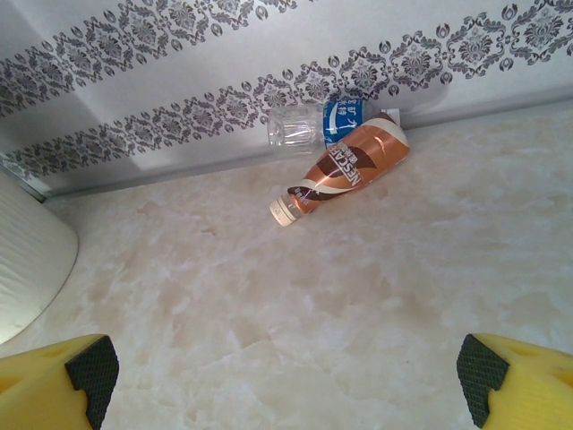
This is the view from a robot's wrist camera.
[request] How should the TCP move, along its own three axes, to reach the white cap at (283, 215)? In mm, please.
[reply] The hand-frame displacement from the fingertips to the white cap at (283, 215) is 3 mm to the left, 96 mm down and 289 mm forward.
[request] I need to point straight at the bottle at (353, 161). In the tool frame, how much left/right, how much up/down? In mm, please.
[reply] To center the bottle at (353, 161) on the tool axis, the gripper moves 70 mm to the right and 34 mm down.
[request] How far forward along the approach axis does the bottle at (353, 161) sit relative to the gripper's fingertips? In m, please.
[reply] Counting only the direction the gripper points, the bottle at (353, 161) is ahead of the jaw tips by 0.287 m.
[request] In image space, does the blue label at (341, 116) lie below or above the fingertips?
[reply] The blue label at (341, 116) appears above the fingertips in the frame.
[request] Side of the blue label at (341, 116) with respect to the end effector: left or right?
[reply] For alignment with the blue label at (341, 116), the direction of travel is right.
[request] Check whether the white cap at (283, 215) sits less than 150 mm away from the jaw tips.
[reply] No.
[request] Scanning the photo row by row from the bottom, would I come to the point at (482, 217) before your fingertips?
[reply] No.
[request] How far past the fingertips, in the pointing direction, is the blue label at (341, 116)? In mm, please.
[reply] Counting only the direction the gripper points, the blue label at (341, 116) is ahead of the jaw tips by 355 mm.
